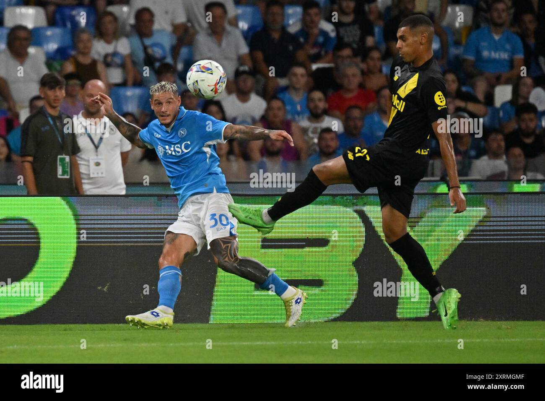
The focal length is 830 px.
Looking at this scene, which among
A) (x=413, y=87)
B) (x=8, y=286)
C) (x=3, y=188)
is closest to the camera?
(x=413, y=87)

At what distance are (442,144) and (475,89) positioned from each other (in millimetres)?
6287

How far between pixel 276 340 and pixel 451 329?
147 cm

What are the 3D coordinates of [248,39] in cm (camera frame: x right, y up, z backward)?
(-34, 233, -1202)

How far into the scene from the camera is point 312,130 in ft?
35.3

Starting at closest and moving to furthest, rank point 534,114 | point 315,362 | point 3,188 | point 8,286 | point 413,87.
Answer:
point 315,362, point 413,87, point 8,286, point 3,188, point 534,114

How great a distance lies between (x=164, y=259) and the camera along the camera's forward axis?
649cm

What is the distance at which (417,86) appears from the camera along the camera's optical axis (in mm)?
6176

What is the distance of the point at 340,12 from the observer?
39.8 feet

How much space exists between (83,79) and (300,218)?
4.60 metres

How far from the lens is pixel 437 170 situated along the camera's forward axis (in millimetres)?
9984

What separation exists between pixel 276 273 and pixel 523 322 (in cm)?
225

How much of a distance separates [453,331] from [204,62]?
299cm

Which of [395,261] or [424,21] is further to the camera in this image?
[395,261]

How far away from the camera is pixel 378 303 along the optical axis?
24.9 feet

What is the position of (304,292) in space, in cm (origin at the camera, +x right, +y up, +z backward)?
(29, -83, -752)

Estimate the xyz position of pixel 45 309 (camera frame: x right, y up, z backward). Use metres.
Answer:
(-2.03, -0.97, -7.45)

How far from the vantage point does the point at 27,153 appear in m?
8.60

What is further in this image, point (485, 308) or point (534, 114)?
point (534, 114)

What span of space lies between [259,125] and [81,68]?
8.17ft

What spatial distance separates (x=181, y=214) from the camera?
6727mm

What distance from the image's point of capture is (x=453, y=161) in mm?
6027

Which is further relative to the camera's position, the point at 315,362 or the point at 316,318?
the point at 316,318
